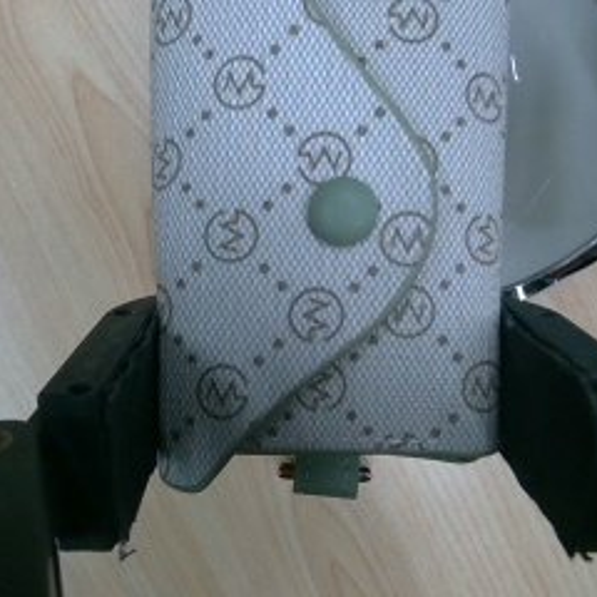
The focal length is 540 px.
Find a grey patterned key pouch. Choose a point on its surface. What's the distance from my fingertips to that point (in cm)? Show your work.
Where the fingertips would meet: at (322, 329), depth ≈ 11.2 cm
Grey patterned key pouch: at (329, 98), depth ≈ 8.1 cm
Ahead = object depth − fingertip depth = 8.1 − 11.2 = -3.1 cm
Right of the fingertips ≈ -0.1 cm
Down from the fingertips ≈ -3.7 cm
Distance = √(ahead² + right² + down²) = √((-3.1)² + (-0.1)² + (-3.7)²) = 4.8 cm
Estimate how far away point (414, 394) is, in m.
0.085
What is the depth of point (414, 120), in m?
0.082
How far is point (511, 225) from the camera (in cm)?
13.6
